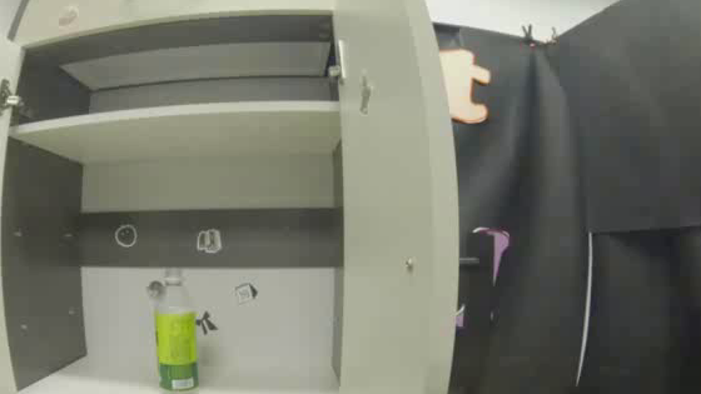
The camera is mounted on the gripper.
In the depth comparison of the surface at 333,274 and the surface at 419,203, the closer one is the surface at 419,203.
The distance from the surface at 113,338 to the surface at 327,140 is fifty-eight centimetres.
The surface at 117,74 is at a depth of sixty-two centimetres.
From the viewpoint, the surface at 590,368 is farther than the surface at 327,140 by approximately thirty-three centimetres.
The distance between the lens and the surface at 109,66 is fifty-eight centimetres.
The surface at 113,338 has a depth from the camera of sixty-two centimetres.
